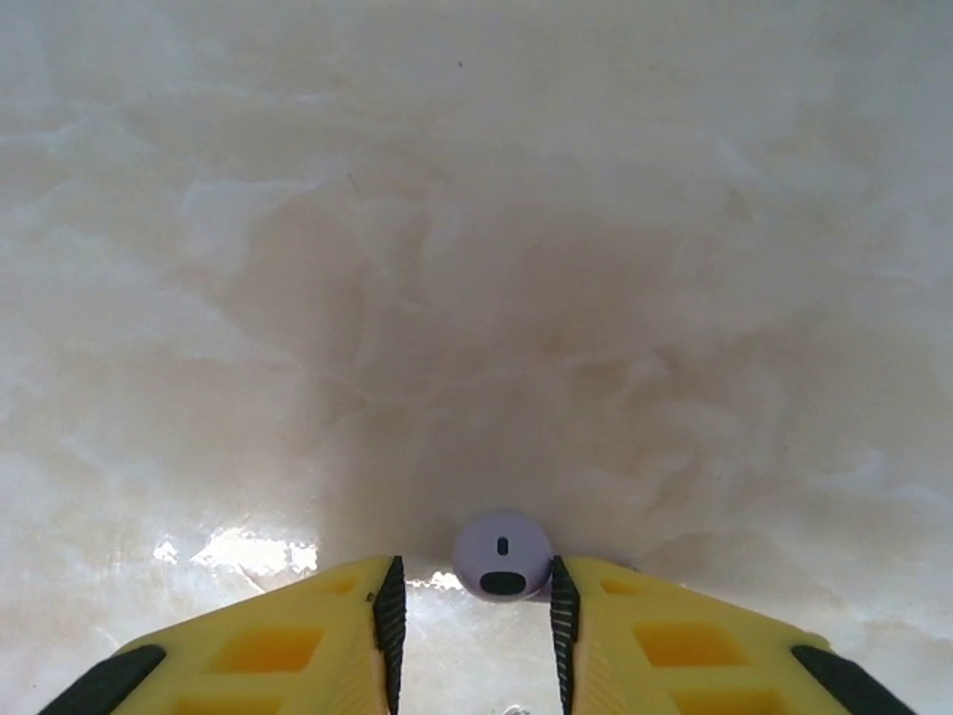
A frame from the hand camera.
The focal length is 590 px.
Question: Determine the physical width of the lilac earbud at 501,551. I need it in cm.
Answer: Around 1.7 cm across.

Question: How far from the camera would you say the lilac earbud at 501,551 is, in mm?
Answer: Somewhere near 97 mm.

